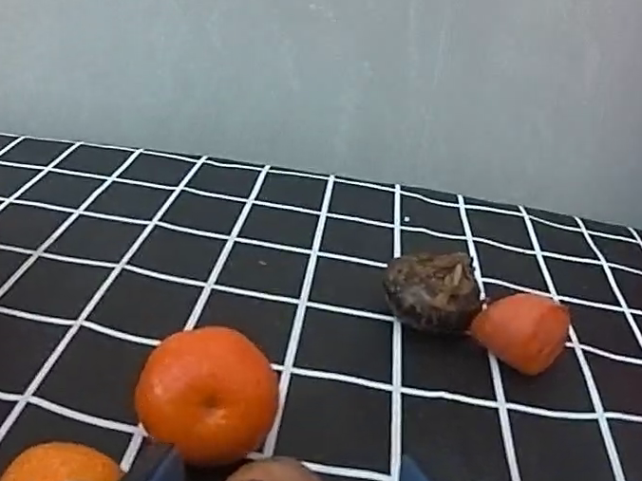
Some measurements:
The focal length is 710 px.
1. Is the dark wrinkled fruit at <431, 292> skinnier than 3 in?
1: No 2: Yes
2: Yes
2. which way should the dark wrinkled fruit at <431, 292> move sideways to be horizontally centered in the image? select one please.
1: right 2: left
2: left
